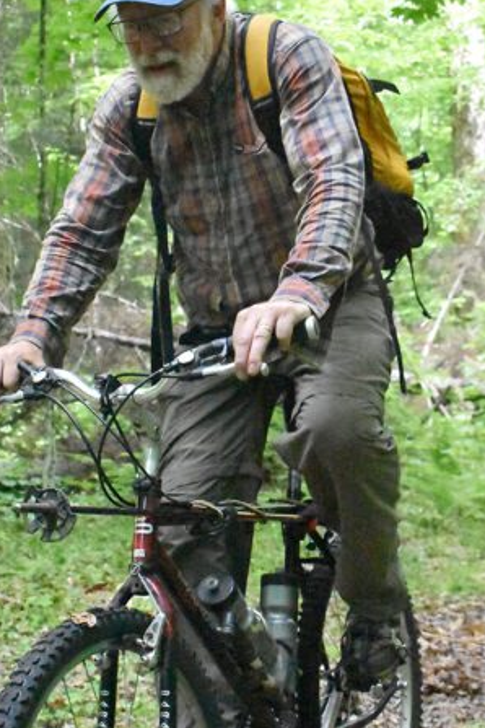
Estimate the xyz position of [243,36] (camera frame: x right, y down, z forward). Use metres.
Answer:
(0.00, -0.87, 3.37)

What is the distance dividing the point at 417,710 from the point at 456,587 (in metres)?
3.97

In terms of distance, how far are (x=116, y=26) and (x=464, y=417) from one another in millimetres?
11008

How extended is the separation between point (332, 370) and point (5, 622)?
3.84 m

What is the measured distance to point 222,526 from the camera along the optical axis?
3.16 meters

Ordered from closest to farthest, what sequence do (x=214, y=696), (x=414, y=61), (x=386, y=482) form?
(x=214, y=696) < (x=386, y=482) < (x=414, y=61)

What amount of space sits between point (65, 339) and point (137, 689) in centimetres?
98

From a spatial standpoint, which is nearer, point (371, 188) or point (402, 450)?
point (371, 188)

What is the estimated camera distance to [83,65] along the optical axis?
1844 cm

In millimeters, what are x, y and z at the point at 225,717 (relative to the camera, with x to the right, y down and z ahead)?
(-44, 926, 3245)

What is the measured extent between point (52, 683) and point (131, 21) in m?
1.64

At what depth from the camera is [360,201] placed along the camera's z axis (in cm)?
319

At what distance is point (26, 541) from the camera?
8.43m

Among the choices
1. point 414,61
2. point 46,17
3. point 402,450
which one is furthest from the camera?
point 414,61

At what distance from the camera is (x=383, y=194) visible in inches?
145

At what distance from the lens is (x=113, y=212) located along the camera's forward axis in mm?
3536

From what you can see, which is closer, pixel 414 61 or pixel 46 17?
pixel 46 17

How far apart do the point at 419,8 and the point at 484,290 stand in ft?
26.9

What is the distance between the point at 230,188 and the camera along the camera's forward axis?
347 cm

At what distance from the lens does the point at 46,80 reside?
8.74 m

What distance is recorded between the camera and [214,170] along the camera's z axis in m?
3.45

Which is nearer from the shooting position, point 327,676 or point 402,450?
point 327,676

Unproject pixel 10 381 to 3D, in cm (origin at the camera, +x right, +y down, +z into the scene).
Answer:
(-55, 4, 296)
